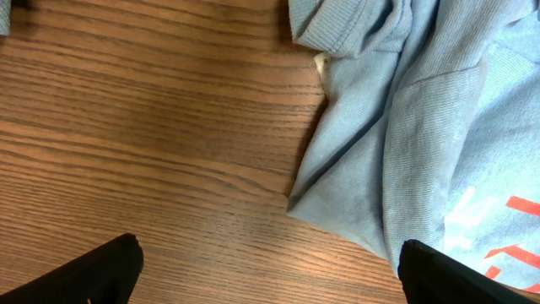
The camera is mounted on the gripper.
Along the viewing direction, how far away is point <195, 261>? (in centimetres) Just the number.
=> 19.3
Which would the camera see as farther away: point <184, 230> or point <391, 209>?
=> point <184, 230>
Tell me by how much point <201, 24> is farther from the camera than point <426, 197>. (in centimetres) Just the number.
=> 2.9
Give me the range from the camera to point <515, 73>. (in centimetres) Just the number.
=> 13.7
